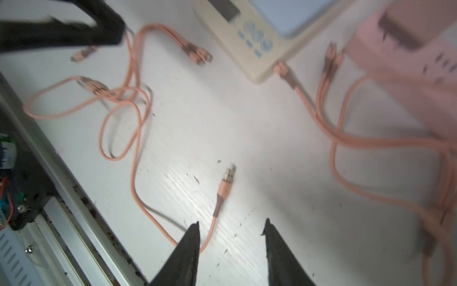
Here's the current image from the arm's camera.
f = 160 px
1. Compared to the electronic scale at <262, 31>, is the pink power strip at <375, 51> more to the left or to the right in this photo?
Right.
2. fingertips past the electronic scale at <262, 31> after moving the gripper 30 cm forward?
Yep.
